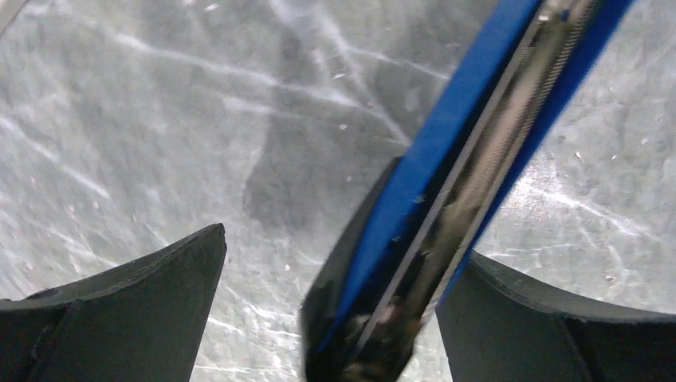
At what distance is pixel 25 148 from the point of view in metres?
0.169

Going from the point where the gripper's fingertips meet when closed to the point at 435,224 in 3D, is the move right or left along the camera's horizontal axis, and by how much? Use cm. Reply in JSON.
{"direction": "right", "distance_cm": 3.1}

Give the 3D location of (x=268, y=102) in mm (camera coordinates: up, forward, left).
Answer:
(38, 142, 28)

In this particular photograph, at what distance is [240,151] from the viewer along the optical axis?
0.153 meters

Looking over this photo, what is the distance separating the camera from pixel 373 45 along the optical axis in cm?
12.7

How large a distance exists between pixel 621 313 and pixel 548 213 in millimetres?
92

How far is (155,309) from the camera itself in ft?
0.303

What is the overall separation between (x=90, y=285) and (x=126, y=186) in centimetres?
10.2

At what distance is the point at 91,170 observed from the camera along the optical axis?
169 millimetres

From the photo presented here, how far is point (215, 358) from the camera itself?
0.214 meters

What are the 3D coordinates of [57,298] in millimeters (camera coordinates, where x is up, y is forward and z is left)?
(-22, 73, 60)

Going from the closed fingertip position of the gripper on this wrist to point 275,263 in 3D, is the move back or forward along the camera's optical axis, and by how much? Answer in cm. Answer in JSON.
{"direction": "forward", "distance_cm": 2.7}

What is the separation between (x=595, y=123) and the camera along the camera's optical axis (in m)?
0.127

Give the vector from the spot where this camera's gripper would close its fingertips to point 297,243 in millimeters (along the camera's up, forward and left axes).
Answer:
(-7, 19, 13)

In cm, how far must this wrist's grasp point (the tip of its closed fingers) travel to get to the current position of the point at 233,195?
4.8

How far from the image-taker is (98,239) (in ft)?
0.615

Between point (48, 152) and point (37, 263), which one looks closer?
point (48, 152)

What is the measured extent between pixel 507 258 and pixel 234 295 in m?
0.141

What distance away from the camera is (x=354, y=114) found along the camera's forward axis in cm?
13.9

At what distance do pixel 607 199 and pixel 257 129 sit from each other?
0.147m

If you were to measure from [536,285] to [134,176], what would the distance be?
17.3cm

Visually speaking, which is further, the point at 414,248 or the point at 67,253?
the point at 67,253

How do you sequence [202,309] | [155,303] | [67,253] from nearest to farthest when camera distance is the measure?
[155,303], [202,309], [67,253]

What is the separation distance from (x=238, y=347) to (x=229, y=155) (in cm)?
12.2

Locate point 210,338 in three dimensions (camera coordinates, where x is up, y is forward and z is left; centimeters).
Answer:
(-8.8, 20.7, 7.7)

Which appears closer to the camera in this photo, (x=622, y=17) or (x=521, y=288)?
(x=521, y=288)

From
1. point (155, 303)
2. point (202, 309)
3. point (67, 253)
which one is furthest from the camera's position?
point (67, 253)
